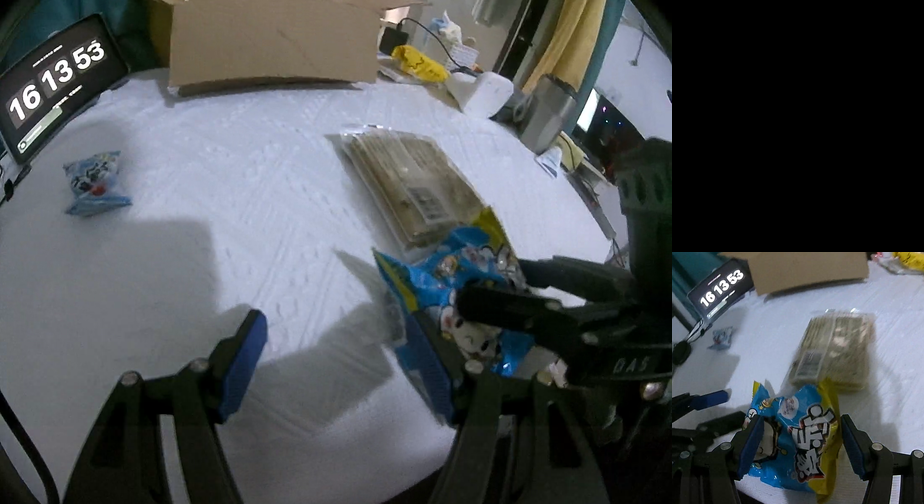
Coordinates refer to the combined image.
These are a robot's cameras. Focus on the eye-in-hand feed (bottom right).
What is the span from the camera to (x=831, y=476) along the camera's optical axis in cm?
8.7

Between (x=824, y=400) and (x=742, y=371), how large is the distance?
16.2 cm

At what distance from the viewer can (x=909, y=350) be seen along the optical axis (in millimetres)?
136

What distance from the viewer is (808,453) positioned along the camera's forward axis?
9.2 cm

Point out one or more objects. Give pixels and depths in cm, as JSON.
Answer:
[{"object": "blue-and-yellow snack bag", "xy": [801, 441], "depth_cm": 9.7}, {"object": "cardboard box", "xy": [808, 265], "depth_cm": 24.4}]

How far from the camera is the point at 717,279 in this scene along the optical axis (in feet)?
1.35

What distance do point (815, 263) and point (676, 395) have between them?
0.44m

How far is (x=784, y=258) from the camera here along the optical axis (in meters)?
0.24

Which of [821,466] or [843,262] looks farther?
[843,262]

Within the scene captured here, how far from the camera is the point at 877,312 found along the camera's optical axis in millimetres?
187

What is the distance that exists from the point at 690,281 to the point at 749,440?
75.8 cm

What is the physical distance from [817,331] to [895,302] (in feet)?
0.50

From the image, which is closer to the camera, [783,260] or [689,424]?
[689,424]

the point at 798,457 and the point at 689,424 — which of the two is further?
the point at 689,424

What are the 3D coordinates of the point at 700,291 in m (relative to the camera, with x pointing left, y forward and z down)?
(0.364, 0.403, -0.320)

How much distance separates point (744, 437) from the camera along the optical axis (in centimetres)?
8.4

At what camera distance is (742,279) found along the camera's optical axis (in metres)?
0.44

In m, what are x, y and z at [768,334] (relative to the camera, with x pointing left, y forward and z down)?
(0.053, 0.256, -0.078)
